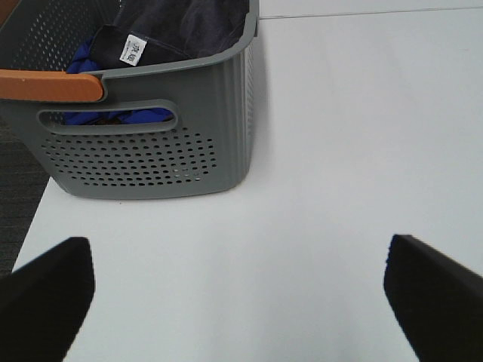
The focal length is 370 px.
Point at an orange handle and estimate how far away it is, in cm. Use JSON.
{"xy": [49, 84], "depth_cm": 29.0}
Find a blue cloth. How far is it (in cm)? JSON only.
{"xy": [83, 60], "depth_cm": 51.7}
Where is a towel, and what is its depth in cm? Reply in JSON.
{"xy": [189, 26], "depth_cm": 50.3}
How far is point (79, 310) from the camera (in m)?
0.110
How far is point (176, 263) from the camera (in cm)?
38.8
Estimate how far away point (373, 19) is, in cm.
66.0
